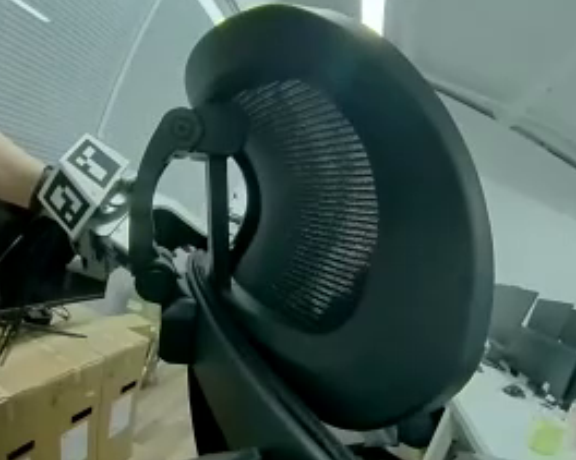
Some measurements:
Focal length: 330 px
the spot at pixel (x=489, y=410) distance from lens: 0.8 metres
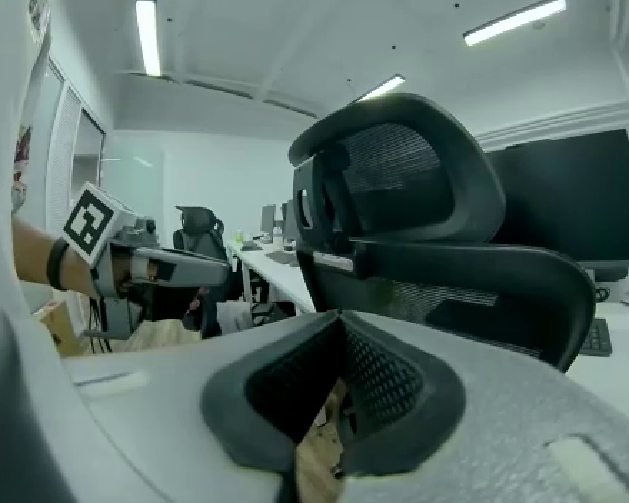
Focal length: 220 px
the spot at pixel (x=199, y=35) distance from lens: 1.7 metres
